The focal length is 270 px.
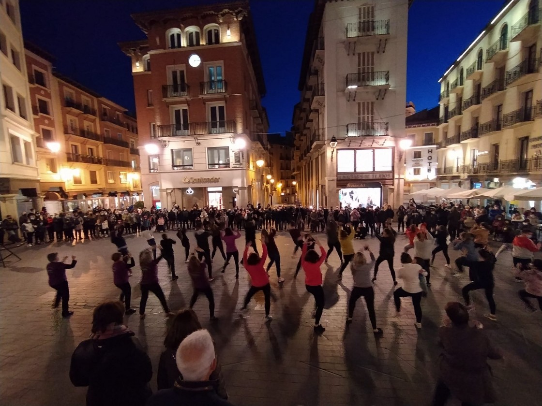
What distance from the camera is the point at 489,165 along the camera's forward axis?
70.4 feet

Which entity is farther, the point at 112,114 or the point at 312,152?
the point at 112,114

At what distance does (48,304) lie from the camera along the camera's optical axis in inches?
265

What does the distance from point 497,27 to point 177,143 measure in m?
26.2

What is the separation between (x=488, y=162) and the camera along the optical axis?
21812 millimetres

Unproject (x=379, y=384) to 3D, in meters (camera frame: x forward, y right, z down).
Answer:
(3.74, 1.52, 2.55)

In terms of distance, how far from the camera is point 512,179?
1798cm

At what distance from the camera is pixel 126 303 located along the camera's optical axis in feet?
19.7

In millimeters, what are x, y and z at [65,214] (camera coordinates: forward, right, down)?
(15883, -12247, 707)

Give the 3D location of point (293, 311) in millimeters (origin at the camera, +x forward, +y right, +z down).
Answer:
(5910, 488, 2421)

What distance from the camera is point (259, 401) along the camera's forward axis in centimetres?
352

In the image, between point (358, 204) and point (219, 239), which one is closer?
point (219, 239)

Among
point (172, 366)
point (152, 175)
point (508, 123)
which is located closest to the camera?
point (172, 366)

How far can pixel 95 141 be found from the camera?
102 ft

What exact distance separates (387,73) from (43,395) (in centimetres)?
2337

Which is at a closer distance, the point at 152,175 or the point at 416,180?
the point at 152,175

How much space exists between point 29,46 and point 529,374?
34341 mm

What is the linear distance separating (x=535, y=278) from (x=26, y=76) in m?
26.6

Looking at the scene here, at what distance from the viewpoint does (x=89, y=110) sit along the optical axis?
30.5 m

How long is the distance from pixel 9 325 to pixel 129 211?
16767 millimetres

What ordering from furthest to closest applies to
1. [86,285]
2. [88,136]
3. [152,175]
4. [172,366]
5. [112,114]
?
[112,114], [88,136], [152,175], [86,285], [172,366]

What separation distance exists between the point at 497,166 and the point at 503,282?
59.0 feet

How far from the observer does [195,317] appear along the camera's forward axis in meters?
2.74
